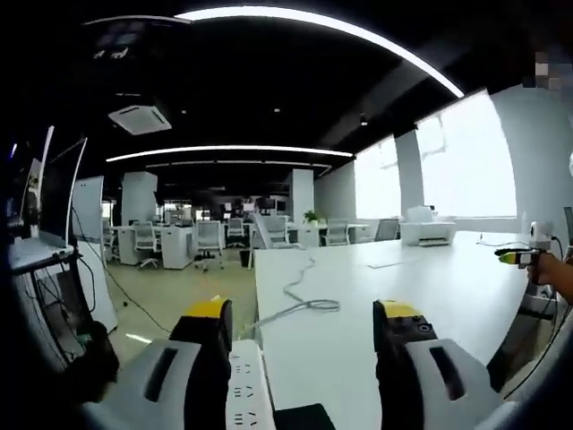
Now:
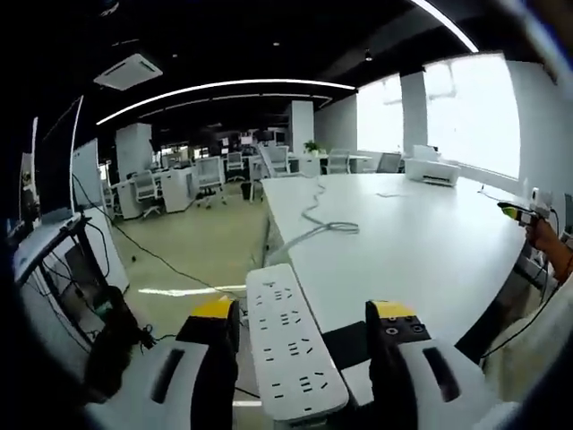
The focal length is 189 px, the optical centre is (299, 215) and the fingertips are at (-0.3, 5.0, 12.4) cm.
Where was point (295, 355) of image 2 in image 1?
[239, 424]
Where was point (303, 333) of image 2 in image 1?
[251, 407]
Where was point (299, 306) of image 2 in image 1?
[254, 383]
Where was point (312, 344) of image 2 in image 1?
[258, 419]
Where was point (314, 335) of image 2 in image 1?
[262, 411]
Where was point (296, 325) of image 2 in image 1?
[247, 399]
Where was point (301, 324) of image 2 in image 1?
[251, 399]
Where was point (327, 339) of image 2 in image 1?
[278, 417]
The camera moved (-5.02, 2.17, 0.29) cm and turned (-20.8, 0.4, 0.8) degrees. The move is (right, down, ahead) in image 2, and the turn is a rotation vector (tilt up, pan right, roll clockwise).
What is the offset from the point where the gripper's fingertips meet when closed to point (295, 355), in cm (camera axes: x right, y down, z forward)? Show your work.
Same point in image 1: (239, 424)
Lens distortion: too large to triangulate
Depth ≈ 14.2 cm
Right of the camera ≈ -0.4 cm
Down from the camera ≈ 13.2 cm
Offset = (right, down, depth) - fingertips = (-0.4, 13.2, 14.2) - (-0.3, 5.0, 12.4) = (-0.1, 8.2, 1.8) cm
Between the fingers? no
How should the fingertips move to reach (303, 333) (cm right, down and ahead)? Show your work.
Same point in image 1: (251, 407)
Lens distortion: too large to triangulate
Depth ≈ 16.6 cm
Right of the camera ≈ 0.4 cm
Down from the camera ≈ 12.1 cm
Offset = (right, down, depth) - fingertips = (0.4, 12.1, 16.6) - (-0.3, 5.0, 12.4) = (0.7, 7.1, 4.2) cm
Between the fingers? no
